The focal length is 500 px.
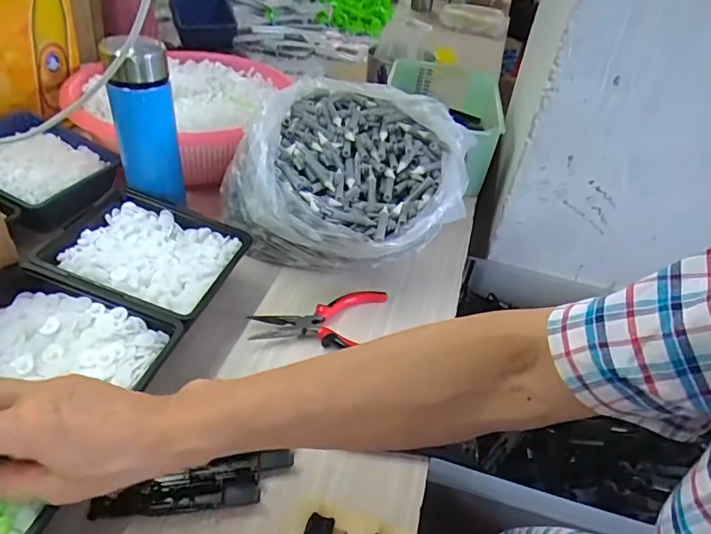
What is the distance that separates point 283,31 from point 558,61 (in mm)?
925

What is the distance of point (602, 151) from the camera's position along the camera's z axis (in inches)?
24.89

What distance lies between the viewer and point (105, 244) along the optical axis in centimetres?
50.3

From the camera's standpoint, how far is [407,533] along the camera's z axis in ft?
1.177

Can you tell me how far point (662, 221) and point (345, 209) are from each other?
0.433 metres

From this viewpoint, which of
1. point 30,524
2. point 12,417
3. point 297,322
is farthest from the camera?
point 297,322

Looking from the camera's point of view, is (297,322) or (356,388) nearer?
(356,388)

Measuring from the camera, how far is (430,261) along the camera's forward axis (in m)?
0.640

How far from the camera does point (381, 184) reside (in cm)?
58.5

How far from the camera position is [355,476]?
40.7 centimetres

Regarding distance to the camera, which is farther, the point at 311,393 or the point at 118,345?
the point at 118,345

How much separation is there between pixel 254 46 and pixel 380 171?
0.846 m

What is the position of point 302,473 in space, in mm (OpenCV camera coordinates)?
(-43, 168, 402)

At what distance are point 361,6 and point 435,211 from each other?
1527mm

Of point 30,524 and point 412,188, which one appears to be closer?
point 30,524

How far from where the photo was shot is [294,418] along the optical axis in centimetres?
30.6

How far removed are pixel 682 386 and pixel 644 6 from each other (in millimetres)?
445

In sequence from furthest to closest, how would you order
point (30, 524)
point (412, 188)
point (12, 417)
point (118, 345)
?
point (412, 188)
point (118, 345)
point (30, 524)
point (12, 417)

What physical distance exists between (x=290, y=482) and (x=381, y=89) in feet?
1.552

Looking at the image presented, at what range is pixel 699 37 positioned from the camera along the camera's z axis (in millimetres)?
525

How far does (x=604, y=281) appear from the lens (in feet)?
2.411

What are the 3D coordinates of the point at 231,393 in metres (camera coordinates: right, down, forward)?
(-0.080, 0.081, 0.320)

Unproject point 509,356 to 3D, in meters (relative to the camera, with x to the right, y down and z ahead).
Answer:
(0.093, 0.054, 0.300)
